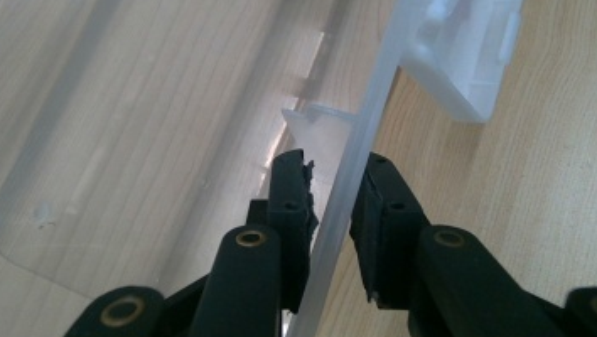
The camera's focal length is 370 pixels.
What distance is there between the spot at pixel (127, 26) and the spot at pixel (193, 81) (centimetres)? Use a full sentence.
The straight-line distance between the spot at pixel (127, 26) and the spot at pixel (193, 81) is 5.7 centimetres.
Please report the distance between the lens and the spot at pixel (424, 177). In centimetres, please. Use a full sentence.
The estimated depth of the spot at pixel (424, 177) from the camera is 17.3 centimetres.
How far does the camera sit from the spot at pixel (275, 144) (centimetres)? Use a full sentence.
From where the picture was taken, the spot at pixel (275, 144) is about 18.6 centimetres away.
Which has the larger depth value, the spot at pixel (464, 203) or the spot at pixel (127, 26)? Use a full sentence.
As for the spot at pixel (464, 203) and the spot at pixel (127, 26), the farther away is the spot at pixel (127, 26).
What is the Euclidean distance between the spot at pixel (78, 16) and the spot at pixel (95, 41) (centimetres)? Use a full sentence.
Taking depth into account, the spot at pixel (78, 16) and the spot at pixel (95, 41) are 2.3 centimetres apart.
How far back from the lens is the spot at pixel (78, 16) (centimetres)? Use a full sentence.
Relative to the camera, the spot at pixel (78, 16) sits at a depth of 21.5 centimetres.
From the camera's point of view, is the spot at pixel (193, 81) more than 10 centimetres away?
yes
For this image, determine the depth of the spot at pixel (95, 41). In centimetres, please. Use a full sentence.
The spot at pixel (95, 41) is at a depth of 21.0 centimetres.
